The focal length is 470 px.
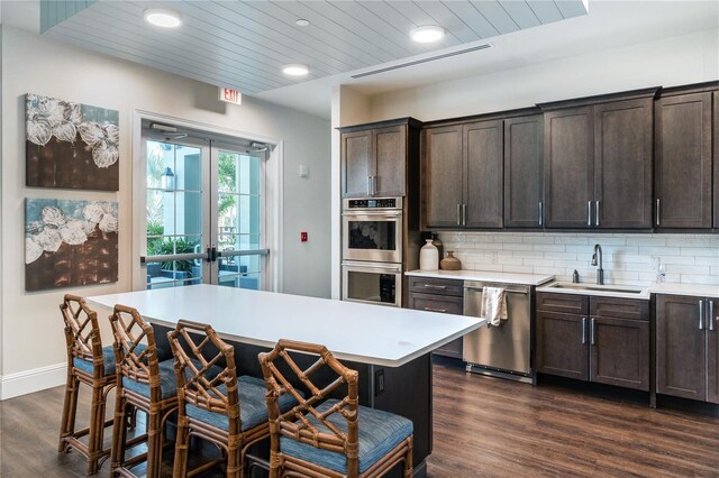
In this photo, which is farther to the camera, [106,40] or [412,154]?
[412,154]

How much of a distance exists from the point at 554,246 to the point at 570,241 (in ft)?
0.48

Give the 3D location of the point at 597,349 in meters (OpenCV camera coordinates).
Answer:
(1.87, 0.87, 3.71)

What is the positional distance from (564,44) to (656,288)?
84.5 inches

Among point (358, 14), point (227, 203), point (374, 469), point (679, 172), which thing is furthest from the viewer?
point (227, 203)

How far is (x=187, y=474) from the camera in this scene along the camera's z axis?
84.5 inches

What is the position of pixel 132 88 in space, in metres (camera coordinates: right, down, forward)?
(-2.13, -1.41, 4.40)

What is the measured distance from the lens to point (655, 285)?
3799mm

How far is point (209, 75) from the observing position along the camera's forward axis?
11.7 feet

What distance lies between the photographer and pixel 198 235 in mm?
5047

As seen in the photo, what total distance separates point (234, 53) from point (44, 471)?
8.76 feet

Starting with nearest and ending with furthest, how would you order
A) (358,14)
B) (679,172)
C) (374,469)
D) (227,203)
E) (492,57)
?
(374,469) → (358,14) → (679,172) → (492,57) → (227,203)

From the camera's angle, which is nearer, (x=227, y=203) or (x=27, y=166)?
(x=27, y=166)

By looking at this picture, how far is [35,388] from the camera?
3.79 metres

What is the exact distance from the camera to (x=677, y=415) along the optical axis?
3371 millimetres

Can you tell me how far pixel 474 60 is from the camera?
4387 mm

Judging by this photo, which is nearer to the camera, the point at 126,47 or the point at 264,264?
the point at 126,47

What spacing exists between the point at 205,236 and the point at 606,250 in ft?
13.0

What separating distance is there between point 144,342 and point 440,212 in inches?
116

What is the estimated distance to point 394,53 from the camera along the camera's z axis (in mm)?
3082

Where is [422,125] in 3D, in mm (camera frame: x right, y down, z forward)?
(659, -1184, 4891)

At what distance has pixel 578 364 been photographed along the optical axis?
12.4 feet

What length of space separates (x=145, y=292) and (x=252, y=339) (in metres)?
1.73
